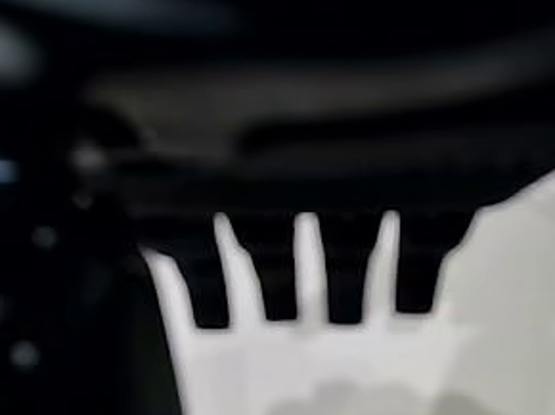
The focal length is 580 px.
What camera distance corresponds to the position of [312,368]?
27.2cm

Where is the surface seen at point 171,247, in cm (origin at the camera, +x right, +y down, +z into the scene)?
(-2.0, 0.8, 11.4)

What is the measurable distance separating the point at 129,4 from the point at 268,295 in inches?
3.47

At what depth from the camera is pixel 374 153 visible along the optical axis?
2.87 inches

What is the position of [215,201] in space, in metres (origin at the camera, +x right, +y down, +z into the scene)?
(-0.009, -0.001, 0.089)

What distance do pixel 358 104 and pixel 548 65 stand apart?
1.9 centimetres

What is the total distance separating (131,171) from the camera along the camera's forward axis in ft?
0.260

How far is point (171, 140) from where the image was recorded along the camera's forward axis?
0.074 metres

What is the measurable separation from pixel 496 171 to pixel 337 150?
0.077ft

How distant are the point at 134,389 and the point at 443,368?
19.9cm

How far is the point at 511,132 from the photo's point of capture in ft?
0.222

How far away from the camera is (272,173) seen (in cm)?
8.1

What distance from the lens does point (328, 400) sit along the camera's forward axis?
0.853 ft

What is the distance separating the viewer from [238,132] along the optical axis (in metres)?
0.071

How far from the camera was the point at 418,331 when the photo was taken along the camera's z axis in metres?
0.259

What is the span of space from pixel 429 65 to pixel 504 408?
0.228 m

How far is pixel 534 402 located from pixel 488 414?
0.030 metres

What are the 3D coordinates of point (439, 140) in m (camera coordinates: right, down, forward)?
(0.019, -0.008, 0.070)
